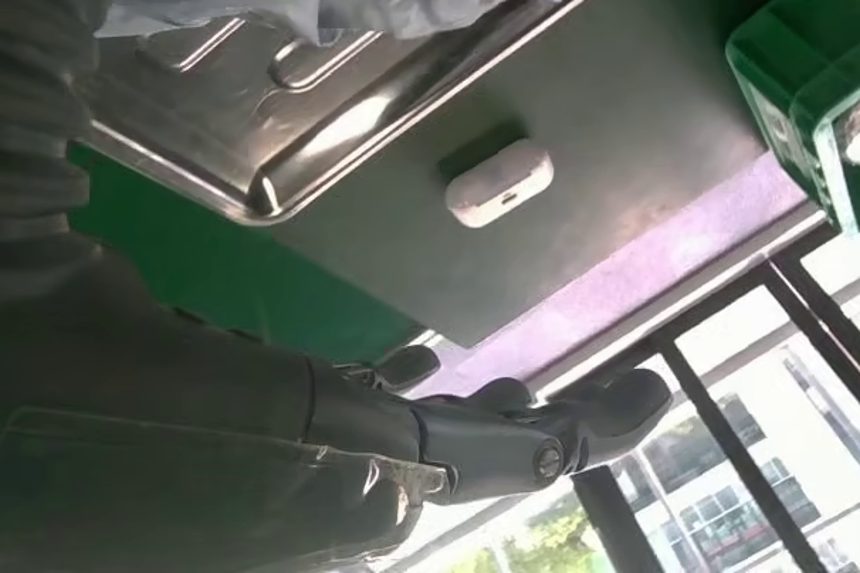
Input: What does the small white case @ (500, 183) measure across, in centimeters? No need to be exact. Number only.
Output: 4
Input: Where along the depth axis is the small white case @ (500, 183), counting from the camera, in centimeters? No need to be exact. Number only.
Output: 46
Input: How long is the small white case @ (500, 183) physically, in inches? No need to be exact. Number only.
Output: 3
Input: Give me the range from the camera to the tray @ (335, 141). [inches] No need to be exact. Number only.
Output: 12
